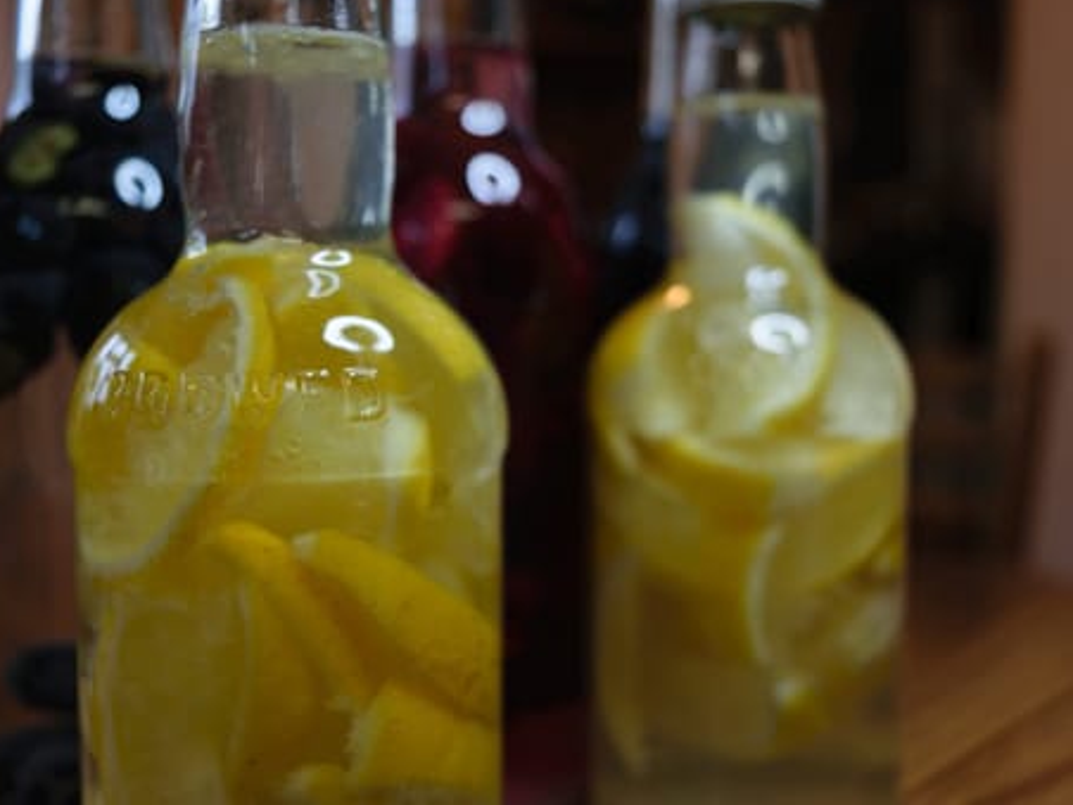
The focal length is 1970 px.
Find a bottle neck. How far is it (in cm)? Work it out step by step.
Pixel: (751, 112)
Edges: (729, 8), (815, 245)
Span in pixels = sqrt((815 - 729)**2 + (245 - 8)**2) = 252 px
True span ~ 5.9 cm
Depth = focal length * true span / span in pixels = 1970 * 5.9 / 252 = 46.1 cm
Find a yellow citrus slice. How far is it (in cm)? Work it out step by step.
Pixel: (164, 414)
Edges: (91, 573), (226, 281)
Span in pixels = sqrt((226 - 91)**2 + (573 - 281)**2) = 322 px
True span ~ 5.9 cm
Depth = focal length * true span / span in pixels = 1970 * 5.9 / 322 = 36.1 cm
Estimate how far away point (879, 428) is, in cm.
44.0
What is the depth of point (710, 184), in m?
0.459
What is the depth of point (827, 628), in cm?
43.9
